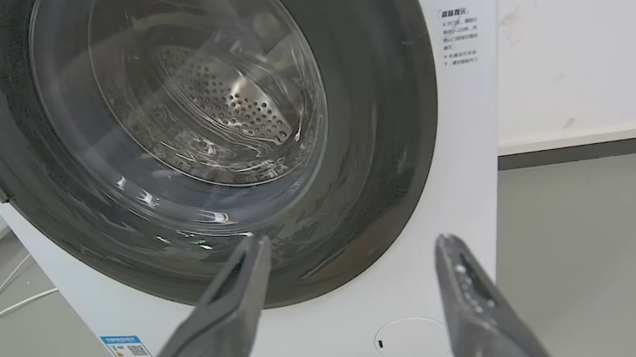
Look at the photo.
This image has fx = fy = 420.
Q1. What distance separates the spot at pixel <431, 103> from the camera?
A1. I'd say 34.3 cm.

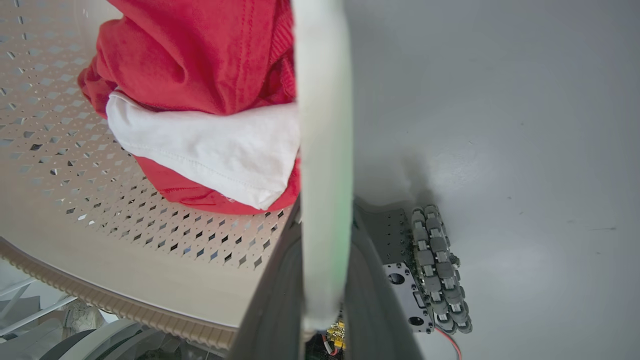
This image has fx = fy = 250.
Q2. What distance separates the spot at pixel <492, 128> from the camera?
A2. I'd say 35.9 cm.

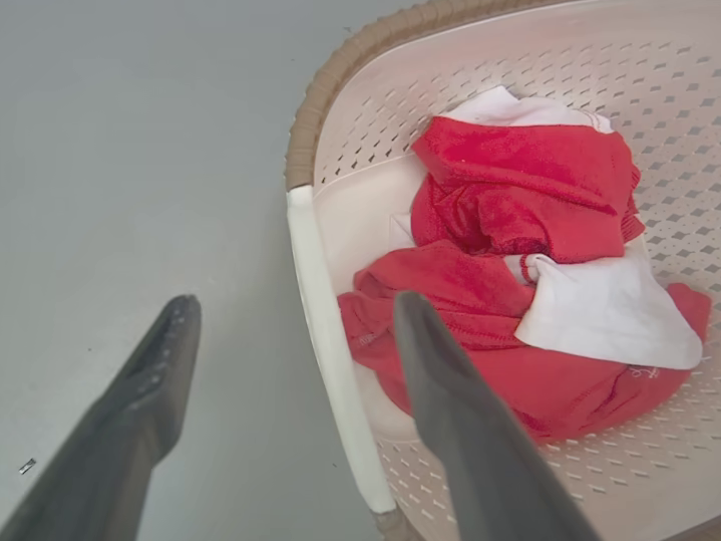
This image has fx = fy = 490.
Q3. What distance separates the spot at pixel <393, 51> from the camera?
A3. I'd say 22.0 cm.

